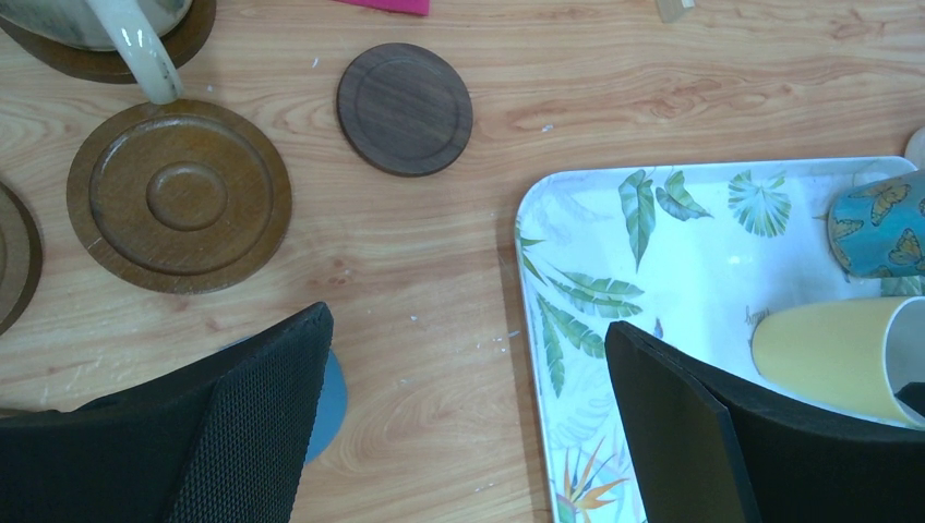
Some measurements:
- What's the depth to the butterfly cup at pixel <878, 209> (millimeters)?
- 378mm
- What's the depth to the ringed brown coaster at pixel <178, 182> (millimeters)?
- 261mm
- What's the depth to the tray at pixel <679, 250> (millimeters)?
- 367mm
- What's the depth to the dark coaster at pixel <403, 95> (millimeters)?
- 308mm
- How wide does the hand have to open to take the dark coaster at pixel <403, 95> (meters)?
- 0.089m
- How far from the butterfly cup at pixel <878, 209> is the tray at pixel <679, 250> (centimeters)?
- 17.2cm
